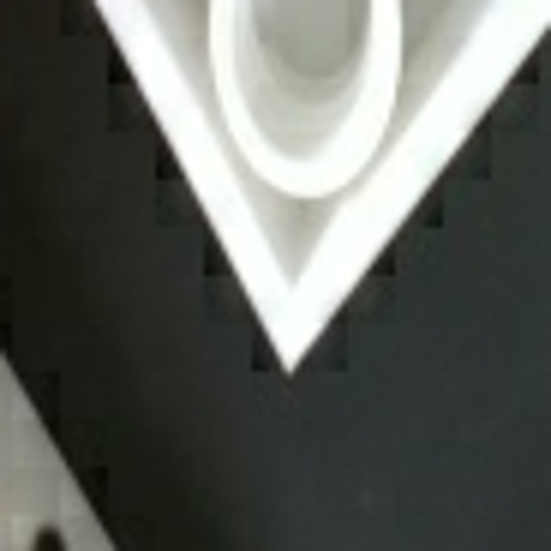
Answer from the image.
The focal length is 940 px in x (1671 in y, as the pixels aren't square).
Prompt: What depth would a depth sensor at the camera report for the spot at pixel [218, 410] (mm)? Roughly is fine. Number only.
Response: 207

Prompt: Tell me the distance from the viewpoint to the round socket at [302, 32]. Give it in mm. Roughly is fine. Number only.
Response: 186

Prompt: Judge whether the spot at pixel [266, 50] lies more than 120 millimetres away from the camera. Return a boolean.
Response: True

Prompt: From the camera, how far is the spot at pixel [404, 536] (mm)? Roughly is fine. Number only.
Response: 210

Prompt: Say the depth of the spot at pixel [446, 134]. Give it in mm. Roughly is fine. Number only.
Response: 161

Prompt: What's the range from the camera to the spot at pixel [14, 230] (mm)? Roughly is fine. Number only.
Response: 201

